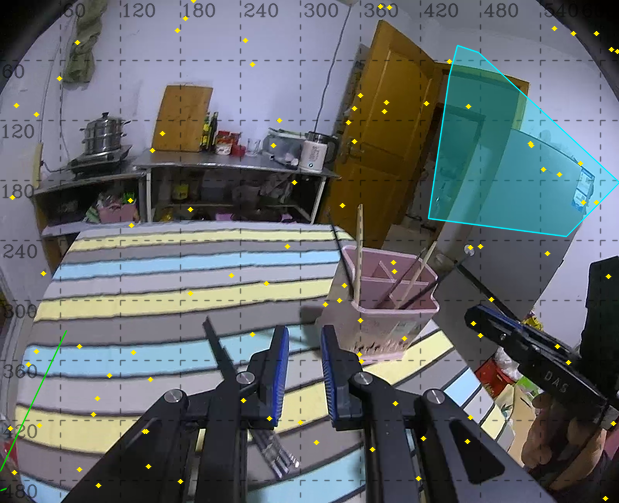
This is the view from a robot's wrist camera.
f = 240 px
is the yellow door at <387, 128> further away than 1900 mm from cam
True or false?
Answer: false
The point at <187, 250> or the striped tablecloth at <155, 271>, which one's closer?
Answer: the striped tablecloth at <155, 271>
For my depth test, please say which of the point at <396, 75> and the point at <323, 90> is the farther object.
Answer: the point at <323, 90>
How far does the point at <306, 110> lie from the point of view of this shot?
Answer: 1450 mm
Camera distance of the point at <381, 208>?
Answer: 1919 mm
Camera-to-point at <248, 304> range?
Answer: 377 mm
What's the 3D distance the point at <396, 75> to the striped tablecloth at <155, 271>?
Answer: 1814 mm
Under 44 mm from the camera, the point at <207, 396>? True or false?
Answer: false
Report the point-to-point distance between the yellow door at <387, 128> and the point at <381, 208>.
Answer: 706 mm
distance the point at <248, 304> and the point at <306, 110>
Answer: 1629 mm
